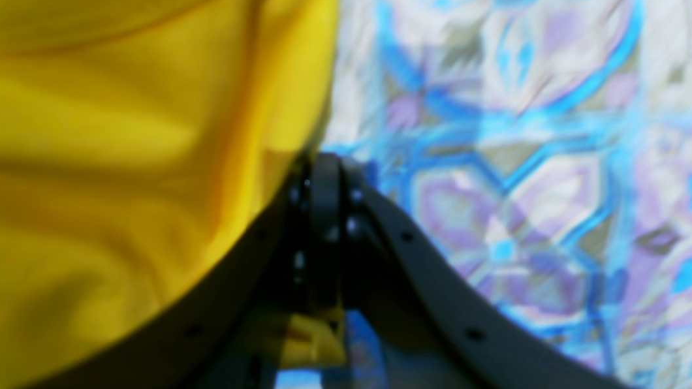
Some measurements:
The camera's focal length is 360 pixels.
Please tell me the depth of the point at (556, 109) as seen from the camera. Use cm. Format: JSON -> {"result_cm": 12.1}
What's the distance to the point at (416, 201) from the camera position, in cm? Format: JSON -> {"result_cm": 12.2}
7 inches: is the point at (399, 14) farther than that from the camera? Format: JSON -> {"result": false}
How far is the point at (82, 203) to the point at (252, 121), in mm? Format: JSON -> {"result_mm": 60}
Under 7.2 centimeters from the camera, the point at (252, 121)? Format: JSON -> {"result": false}
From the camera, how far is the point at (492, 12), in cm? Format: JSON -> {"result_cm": 11.3}
